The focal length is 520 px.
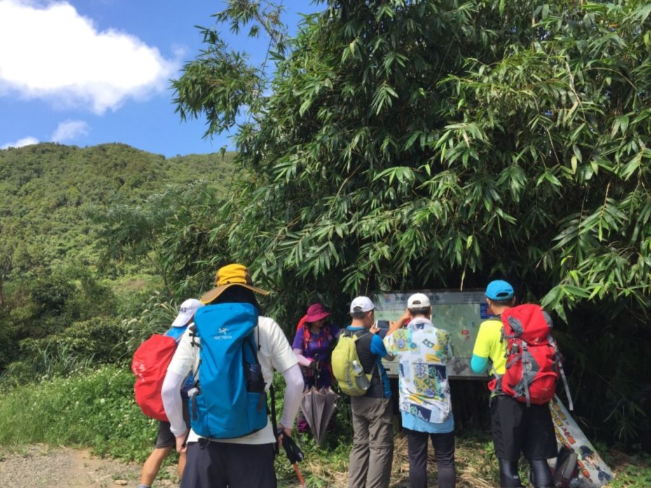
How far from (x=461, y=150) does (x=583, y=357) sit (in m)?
2.35

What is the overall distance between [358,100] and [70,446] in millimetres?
5003

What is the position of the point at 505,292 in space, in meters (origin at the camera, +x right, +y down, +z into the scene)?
(1.23, 0.33, 3.53)

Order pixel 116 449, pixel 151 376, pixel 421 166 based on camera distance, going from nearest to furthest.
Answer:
pixel 151 376
pixel 421 166
pixel 116 449

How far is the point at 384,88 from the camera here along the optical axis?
4.50 metres

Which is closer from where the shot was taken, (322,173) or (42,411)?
(322,173)

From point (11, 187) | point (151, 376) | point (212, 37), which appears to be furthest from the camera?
point (11, 187)

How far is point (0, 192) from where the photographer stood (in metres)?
44.6

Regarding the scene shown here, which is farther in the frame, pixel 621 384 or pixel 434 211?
pixel 621 384

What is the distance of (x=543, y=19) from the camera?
4.37m

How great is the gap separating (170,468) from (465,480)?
281 cm

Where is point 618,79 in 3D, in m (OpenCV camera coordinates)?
(2.21, -1.24, 3.89)

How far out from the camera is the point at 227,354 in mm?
2352

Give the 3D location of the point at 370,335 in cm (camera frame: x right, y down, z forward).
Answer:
(34, 69, 390)

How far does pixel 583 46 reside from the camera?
3900 mm

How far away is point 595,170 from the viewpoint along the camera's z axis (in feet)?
12.2

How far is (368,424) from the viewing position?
4109mm

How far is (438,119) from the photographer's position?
470 cm

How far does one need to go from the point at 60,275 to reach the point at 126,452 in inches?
376

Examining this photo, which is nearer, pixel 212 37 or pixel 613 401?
pixel 613 401

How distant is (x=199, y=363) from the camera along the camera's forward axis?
2471mm

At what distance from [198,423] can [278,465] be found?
2.82 meters

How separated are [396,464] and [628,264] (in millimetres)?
2729
